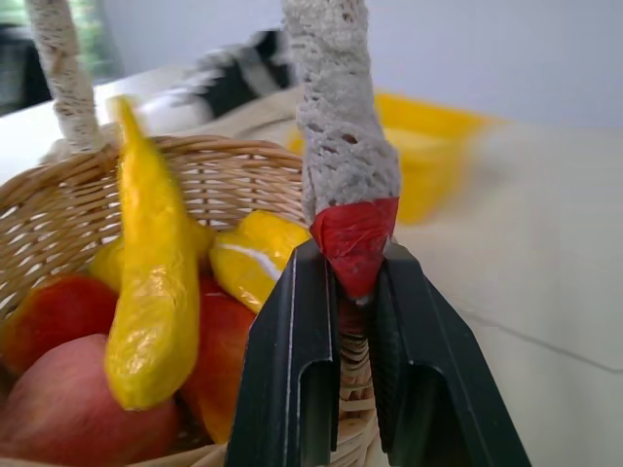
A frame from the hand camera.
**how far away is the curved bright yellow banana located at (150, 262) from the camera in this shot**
approximately 17.1 cm

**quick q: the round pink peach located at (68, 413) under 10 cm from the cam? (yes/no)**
no

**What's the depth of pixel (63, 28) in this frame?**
approximately 19.6 cm

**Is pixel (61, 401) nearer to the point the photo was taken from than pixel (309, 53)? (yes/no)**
no

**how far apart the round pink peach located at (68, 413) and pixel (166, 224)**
approximately 8.8 cm

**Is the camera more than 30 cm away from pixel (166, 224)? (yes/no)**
no

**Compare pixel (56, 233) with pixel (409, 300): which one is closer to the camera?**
pixel (409, 300)

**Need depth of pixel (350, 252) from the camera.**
approximately 7.1 cm

